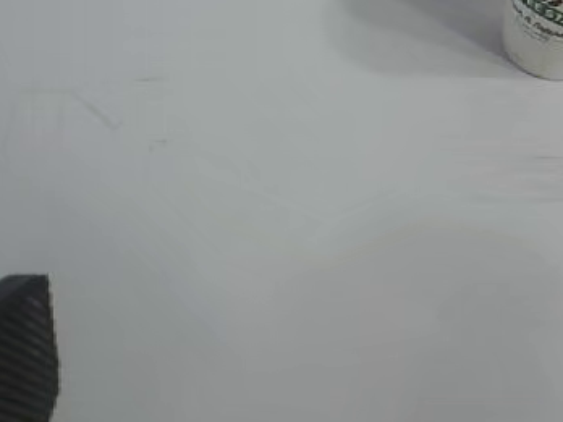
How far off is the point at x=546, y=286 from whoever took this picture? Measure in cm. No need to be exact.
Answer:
Close to 39cm.
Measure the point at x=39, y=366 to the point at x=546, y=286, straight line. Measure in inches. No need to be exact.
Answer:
12in or so.
